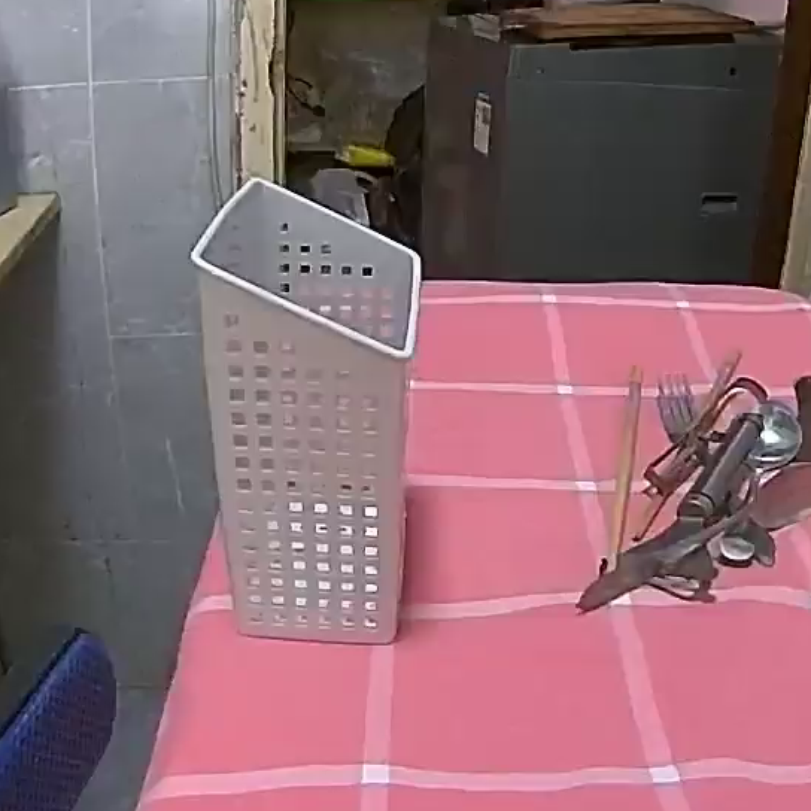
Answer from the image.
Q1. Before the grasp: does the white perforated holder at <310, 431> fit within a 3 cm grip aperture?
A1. No.

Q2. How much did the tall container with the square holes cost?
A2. I can't tell what the container cost from the photo.

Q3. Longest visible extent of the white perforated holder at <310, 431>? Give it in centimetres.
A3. 19.3

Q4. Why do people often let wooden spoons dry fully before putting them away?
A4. Drying them fully helps prevent mould and cracking in the wood.

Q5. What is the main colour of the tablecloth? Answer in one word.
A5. Pink

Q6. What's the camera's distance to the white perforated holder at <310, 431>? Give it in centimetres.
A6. 32.7

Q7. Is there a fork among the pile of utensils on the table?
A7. Yes, a fork is lying among the utensils.

